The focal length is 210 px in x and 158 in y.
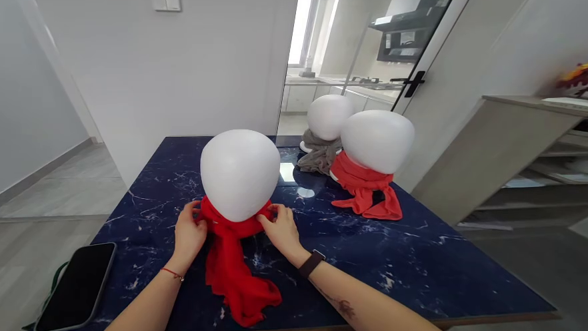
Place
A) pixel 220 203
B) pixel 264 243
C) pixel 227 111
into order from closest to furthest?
pixel 220 203 → pixel 264 243 → pixel 227 111

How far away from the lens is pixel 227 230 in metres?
0.427

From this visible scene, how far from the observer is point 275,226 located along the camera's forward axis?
0.428 metres

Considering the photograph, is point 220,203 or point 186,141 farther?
point 186,141

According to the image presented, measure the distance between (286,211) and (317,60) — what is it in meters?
3.273

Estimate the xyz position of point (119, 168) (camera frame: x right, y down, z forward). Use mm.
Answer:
(-936, 33, 942)

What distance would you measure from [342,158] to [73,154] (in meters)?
2.683

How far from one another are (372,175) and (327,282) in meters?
0.384

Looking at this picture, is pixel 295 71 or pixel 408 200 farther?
pixel 295 71

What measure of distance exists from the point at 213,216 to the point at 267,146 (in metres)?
0.237

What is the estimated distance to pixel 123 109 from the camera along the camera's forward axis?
2.885ft

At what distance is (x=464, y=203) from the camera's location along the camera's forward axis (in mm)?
1451

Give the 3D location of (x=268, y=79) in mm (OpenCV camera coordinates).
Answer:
(-93, -438, 753)

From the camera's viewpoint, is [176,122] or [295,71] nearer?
[176,122]

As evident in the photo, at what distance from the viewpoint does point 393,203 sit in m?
0.642

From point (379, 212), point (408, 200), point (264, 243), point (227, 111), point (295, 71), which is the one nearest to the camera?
point (264, 243)

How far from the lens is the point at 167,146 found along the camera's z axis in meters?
0.756

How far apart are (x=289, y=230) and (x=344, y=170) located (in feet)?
1.049

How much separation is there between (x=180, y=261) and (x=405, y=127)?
62.3 cm

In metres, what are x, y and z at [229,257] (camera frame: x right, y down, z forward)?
(-0.119, 0.220, 0.387)

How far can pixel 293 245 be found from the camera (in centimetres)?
41.0

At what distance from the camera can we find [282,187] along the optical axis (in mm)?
654

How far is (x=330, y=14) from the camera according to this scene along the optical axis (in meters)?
2.612
